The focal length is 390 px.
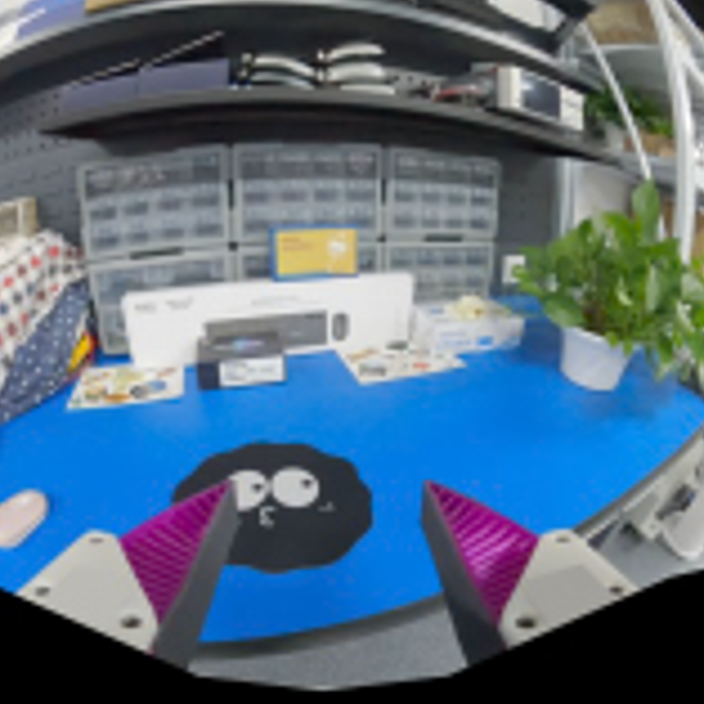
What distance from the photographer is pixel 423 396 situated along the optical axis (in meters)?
0.616

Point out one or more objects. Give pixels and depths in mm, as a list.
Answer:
- mouse [15, 517]: 271 mm

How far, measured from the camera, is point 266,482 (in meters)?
0.428

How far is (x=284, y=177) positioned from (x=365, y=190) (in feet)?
0.521

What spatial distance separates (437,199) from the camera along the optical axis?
763mm

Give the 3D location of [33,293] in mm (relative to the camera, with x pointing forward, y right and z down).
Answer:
(520, -564, -98)

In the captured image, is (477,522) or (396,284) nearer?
(477,522)

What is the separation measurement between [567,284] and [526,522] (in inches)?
16.70

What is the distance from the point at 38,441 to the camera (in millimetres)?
430

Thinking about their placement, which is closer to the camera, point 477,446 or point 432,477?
point 432,477

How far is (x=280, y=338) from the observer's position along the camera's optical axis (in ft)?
2.202

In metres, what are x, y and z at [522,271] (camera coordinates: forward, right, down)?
(0.661, 0.314, -0.144)

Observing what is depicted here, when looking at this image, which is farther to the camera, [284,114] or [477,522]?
[284,114]

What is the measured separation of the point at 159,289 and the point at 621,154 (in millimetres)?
1219

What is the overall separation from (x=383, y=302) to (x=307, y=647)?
606 millimetres

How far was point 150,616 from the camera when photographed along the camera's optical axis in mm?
64

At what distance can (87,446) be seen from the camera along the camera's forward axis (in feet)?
1.456

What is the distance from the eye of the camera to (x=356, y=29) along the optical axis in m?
0.591
